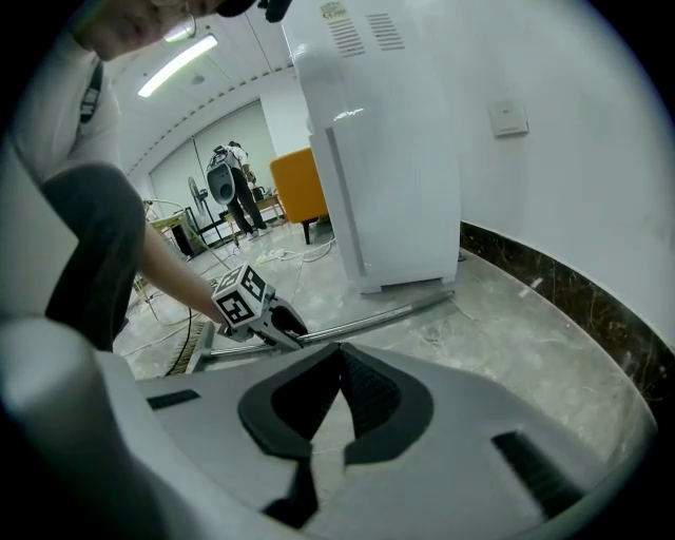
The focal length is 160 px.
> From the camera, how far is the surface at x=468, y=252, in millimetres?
454
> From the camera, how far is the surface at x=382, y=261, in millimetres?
376
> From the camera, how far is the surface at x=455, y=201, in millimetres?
277
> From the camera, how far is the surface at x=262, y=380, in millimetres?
60
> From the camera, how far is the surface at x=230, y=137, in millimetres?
2542
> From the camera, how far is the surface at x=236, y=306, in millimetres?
223
